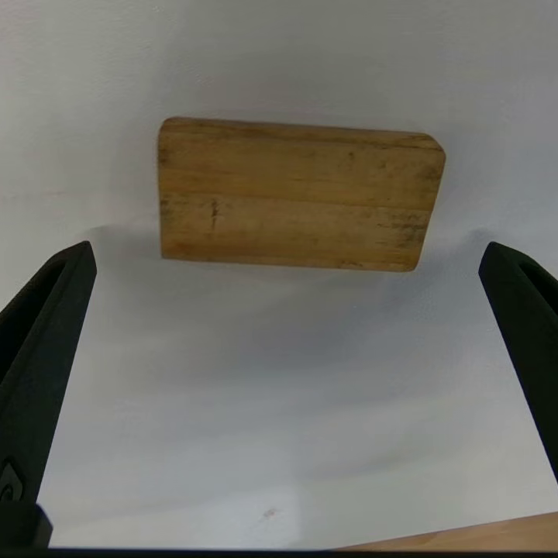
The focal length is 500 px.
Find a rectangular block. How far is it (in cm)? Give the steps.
Pixel: (297, 193)
Endpoints: (157, 187), (434, 204)
Size in the image = sqrt((434 - 157)**2 + (204 - 187)**2) = 278 px
Real size ~ 6.2 cm
Depth = focal length * real size / size in the image = 500 * 6.2 / 278 = 11.2 cm
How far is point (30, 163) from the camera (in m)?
0.132
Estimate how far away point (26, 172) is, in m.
0.134
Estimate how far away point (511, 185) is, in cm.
13.3
